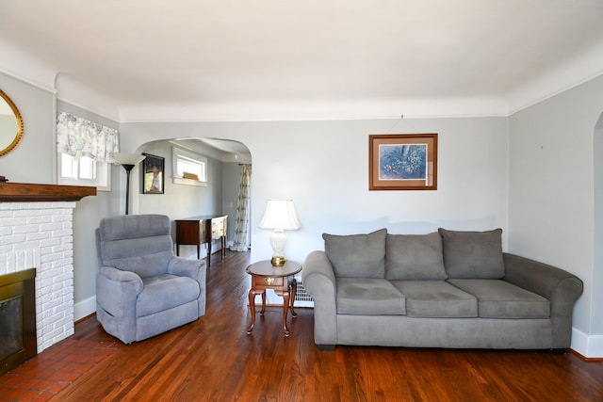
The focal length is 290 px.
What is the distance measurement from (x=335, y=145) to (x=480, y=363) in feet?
7.96

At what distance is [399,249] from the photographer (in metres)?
2.96

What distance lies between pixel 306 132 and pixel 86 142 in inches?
90.2

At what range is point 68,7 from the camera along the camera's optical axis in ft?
5.58

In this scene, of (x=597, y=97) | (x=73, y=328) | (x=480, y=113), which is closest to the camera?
(x=597, y=97)

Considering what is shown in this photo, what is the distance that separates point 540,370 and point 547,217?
131cm

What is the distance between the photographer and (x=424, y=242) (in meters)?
2.98

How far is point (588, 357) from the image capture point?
229cm

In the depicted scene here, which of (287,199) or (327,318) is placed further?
(287,199)

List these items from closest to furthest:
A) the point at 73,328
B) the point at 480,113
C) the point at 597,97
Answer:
the point at 597,97 < the point at 73,328 < the point at 480,113

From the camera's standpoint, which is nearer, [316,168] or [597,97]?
[597,97]

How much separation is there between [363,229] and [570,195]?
183cm

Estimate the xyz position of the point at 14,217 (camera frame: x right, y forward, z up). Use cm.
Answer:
(-215, 220, -13)

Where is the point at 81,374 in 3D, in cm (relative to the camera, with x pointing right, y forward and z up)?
(-156, 209, -123)

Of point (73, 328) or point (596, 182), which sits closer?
point (596, 182)

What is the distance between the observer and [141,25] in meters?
1.88

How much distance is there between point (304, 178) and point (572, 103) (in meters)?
2.48

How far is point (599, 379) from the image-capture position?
6.73ft

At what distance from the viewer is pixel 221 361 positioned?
2279 mm

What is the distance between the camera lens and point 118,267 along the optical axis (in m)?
2.88

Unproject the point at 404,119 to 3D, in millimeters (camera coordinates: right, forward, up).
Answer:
(1176, 3348, 935)

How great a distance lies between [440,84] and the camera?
9.32 feet

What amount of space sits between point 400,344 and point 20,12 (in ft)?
11.4
